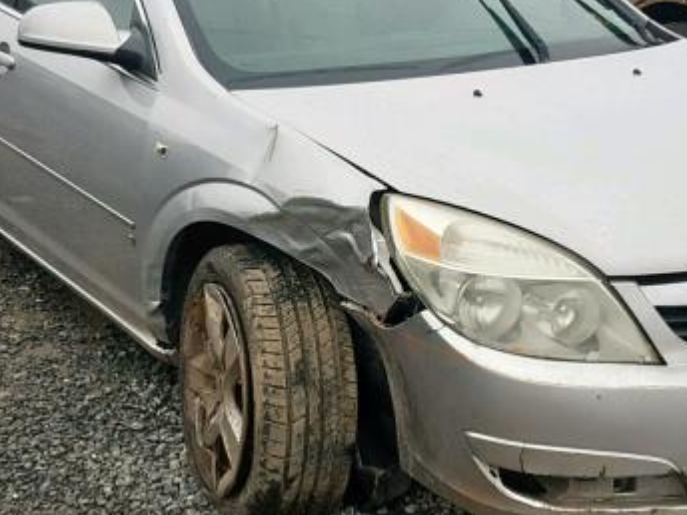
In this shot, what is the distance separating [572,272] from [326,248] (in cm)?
56

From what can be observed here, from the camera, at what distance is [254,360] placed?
2.71 m

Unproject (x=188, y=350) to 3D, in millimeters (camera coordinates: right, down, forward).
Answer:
(-398, 239, 3079)

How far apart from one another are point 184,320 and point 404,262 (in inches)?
32.8

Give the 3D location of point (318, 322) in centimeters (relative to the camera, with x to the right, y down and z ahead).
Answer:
(-6, 15, 268)

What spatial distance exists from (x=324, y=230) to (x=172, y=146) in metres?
0.62

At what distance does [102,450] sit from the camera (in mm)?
3390

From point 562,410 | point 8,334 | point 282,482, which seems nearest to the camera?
point 562,410

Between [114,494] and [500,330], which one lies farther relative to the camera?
[114,494]

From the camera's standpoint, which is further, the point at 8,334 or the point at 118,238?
the point at 8,334

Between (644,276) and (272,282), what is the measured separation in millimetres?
862

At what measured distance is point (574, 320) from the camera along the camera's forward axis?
7.79ft

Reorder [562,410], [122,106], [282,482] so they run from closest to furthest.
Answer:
1. [562,410]
2. [282,482]
3. [122,106]

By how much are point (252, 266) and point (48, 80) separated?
47.2 inches

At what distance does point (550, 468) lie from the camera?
2396mm

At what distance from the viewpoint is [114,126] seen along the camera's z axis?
3.29 meters

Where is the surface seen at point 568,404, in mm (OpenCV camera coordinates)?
(445, 291, 2328)

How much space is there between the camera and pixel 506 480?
8.13 ft

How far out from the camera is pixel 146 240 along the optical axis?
3.18 metres

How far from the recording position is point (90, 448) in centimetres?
340

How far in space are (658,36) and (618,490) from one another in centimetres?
184

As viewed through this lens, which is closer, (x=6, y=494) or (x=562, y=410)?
(x=562, y=410)

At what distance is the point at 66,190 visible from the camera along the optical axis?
142 inches
